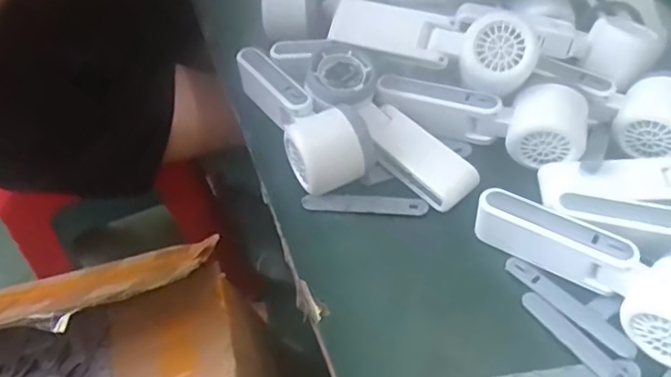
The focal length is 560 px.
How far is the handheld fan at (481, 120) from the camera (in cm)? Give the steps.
Opposite edges: (376, 102), (588, 114)
Real size ≈ 16.9 cm
Apparent size = √((588 - 376)² + (114 - 102)²) = 212 px
Distance from the camera = focal length × real size / apparent size = 560 × 16.9 / 212 = 44.6 cm
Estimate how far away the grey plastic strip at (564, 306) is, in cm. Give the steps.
Opposite edges: (509, 258), (635, 355)
Real size ≈ 10.6 cm
Apparent size = √((635 - 509)² + (355 - 258)²) = 159 px
Distance from the camera = focal length × real size / apparent size = 560 × 10.6 / 159 = 37.3 cm
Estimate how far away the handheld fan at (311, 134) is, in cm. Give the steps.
Opposite edges: (253, 47), (337, 188)
Real size ≈ 13.5 cm
Apparent size = √((337 - 253)² + (188 - 47)²) = 164 px
Distance from the camera = focal length × real size / apparent size = 560 × 13.5 / 164 = 46.1 cm
